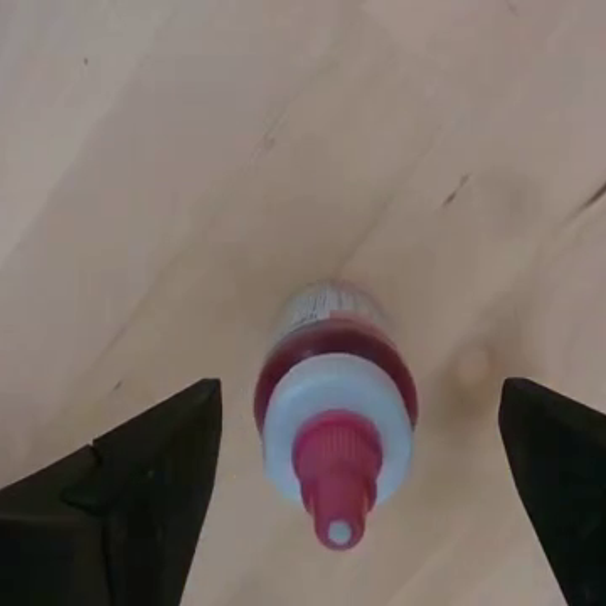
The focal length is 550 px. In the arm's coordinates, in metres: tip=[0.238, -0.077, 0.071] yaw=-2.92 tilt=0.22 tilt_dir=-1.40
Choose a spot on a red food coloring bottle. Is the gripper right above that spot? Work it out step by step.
Red food coloring bottle: at (337, 401)
Going straight down, the gripper lands at: (344, 403)
Gap right in the picture ≈ -0.001 m
Gap up in the picture ≈ 0.000 m
Picture right, in the arm's axes = (cos(yaw), sin(yaw)) = (cos(-2.92), sin(-2.92)) = (-0.976, -0.220)
Picture up, in the arm's axes = (-sin(yaw), cos(yaw)) = (0.220, -0.976)
Move = gap right * picture right + gap up * picture up = -0.001 * (-0.976, -0.220) + 0.000 * (0.220, -0.976) = (0.001, 0.000) m
New position = tip + move = (0.238, -0.077) + (0.001, 0.000) = (0.239, -0.077) m
Distance to move = sqrt(0.001^2 + 0.000^2) = 0.001 m
Lined up (within 0.02 m)? 0.001 < 0.02, so yes
